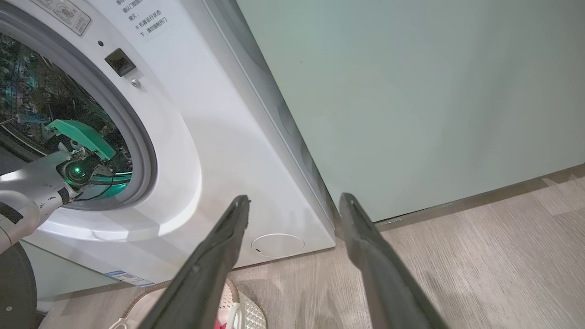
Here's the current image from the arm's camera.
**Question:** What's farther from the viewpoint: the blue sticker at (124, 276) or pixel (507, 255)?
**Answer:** blue sticker at (124, 276)

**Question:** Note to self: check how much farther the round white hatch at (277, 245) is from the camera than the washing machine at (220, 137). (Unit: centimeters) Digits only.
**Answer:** 20.0

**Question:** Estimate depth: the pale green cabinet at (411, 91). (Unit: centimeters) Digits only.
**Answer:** 24.5

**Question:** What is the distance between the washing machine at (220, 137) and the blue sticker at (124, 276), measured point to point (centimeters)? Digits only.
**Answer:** 58.5

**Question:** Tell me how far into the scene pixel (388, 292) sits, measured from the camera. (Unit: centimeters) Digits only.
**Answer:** 6.0

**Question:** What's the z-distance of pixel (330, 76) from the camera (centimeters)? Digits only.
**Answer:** 22.9

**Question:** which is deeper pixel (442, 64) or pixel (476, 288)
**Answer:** pixel (476, 288)

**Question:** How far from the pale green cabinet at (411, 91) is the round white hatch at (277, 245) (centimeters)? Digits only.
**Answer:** 37.4

